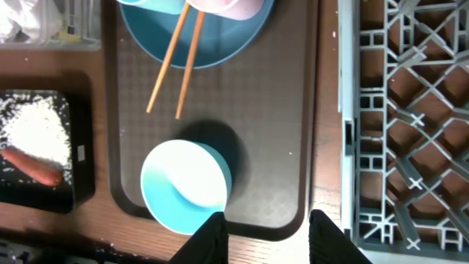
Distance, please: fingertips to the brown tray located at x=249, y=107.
0.282m.
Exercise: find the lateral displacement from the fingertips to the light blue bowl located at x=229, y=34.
Left 0.042m.
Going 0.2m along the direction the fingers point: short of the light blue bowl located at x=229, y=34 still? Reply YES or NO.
YES.
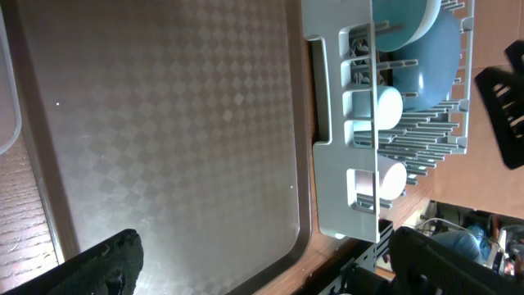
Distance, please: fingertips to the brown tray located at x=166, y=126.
0.196m.
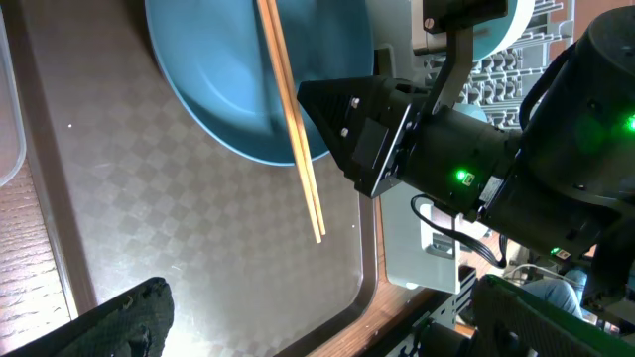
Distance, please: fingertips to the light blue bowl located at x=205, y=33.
0.232m.
